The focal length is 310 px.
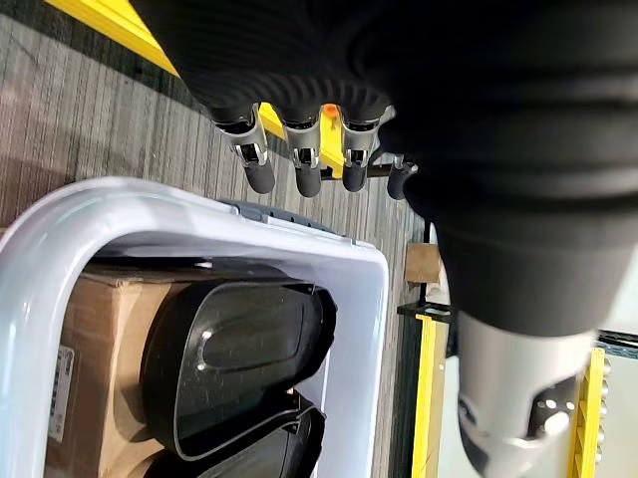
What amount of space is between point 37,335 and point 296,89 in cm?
12.8

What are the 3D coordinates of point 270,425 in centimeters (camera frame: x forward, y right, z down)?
(29.0, -5.1, 15.7)

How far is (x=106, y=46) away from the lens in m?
0.47

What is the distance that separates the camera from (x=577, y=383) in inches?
2.47

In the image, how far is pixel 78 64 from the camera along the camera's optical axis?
17.55 inches

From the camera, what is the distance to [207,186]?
2.047 feet

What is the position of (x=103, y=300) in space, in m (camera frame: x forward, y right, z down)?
(0.177, -0.126, 0.025)

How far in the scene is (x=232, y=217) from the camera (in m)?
0.20

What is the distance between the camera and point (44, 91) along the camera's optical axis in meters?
0.42

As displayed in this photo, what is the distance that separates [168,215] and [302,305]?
191 millimetres

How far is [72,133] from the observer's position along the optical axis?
0.45m

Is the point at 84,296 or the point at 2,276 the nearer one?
the point at 2,276

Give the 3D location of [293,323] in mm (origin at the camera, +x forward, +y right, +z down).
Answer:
(323, -34, 69)

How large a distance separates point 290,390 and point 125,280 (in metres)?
0.21

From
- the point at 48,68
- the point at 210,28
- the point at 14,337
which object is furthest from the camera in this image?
the point at 48,68

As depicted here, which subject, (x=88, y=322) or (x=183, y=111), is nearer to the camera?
(x=88, y=322)

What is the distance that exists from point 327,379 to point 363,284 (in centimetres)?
12.9

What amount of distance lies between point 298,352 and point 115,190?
23.9 centimetres

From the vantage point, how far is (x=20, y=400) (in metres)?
0.11

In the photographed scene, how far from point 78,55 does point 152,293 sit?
1.550ft

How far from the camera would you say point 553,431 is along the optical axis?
0.07m

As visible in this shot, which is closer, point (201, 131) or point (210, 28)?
point (210, 28)

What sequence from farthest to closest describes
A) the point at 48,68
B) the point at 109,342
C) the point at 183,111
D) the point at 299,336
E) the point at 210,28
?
the point at 183,111 → the point at 48,68 → the point at 299,336 → the point at 109,342 → the point at 210,28
